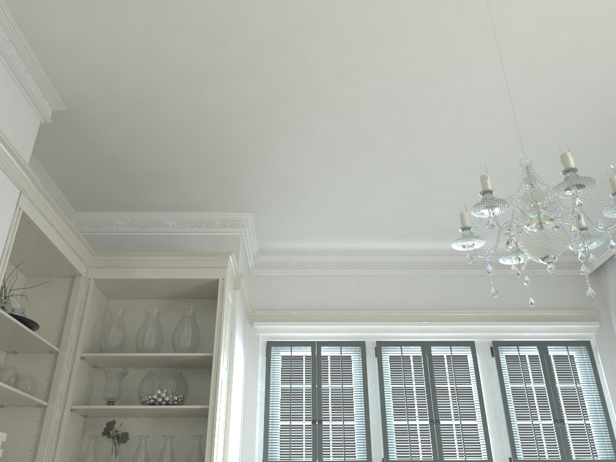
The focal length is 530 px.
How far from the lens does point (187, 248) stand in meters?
4.20

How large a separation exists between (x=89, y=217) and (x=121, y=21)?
81.2 inches

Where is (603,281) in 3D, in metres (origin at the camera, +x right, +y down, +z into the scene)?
(2.72, 0.47, 4.91)

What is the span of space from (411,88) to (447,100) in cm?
25

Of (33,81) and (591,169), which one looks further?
(591,169)

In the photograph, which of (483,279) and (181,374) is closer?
(181,374)

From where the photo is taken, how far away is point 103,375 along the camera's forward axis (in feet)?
12.2

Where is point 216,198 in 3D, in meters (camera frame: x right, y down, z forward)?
(-0.70, -0.25, 4.09)

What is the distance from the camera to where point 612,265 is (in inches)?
188

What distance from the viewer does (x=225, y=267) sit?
3.69m

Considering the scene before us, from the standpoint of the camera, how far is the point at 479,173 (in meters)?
3.80

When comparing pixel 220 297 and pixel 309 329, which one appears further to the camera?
pixel 309 329

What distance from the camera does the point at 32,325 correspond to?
3.00 m

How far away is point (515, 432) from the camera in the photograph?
4385 mm

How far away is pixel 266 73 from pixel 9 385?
2201 millimetres

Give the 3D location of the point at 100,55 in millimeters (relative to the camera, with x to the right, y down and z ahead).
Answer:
(-1090, -926, 2807)

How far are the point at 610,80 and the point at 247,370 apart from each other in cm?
339

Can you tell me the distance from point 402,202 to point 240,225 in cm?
129

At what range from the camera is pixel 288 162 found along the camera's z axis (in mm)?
3673

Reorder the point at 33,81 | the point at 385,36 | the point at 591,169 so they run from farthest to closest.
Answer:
the point at 591,169 > the point at 33,81 > the point at 385,36

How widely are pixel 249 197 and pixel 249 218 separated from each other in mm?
283

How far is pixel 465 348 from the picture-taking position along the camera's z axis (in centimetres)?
471

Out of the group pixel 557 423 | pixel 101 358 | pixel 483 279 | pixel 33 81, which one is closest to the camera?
pixel 33 81
